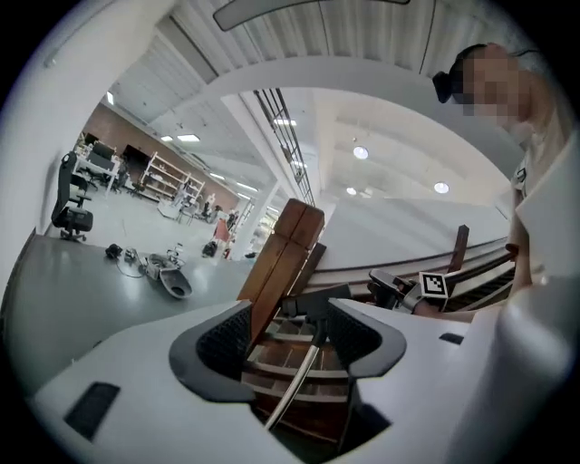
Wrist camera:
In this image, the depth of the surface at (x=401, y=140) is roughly 3.011 m.
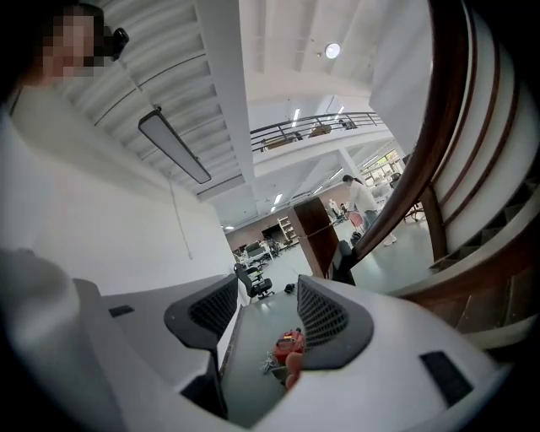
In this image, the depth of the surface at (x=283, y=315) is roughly 1.480 m.
